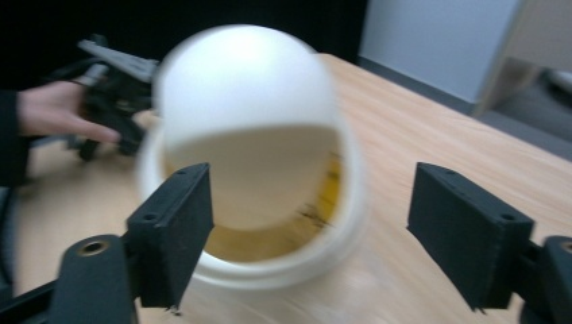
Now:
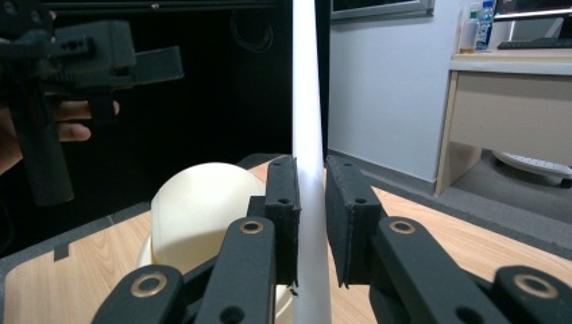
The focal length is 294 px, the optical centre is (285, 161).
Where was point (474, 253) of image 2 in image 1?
[550, 187]
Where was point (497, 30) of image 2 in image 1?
out of view
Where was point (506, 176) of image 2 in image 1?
[559, 103]
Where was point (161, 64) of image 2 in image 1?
moved
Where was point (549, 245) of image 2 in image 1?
out of view
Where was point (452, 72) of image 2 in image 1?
out of view
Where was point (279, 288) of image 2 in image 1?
[339, 217]
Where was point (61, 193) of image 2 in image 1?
moved
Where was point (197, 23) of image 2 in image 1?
out of view
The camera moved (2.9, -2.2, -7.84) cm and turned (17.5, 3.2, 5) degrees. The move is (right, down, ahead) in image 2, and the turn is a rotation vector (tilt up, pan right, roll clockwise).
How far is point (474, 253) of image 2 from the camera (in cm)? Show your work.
Match in image 1: (550, 187)
Lens distortion: small
Without the rotation = (550, 187) rotated by (-17.5, -3.2, -5) degrees = (542, 255)
Parallax in x = 542 - 474 = 68 px
Pixels from centre = 542 - 285 = 257 px
Depth = (focal length * move right - pixels from centre * move ahead) / parallax = (294 * 2.9 - 257 * (-7.84)) / 68 = (852.6 - (-2014.88)) / 68 = 2867.48 / 68 = 42.2 cm
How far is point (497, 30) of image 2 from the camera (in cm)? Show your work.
Match in image 1: out of view, so can't triangulate
Estimated depth: about 140.4 cm
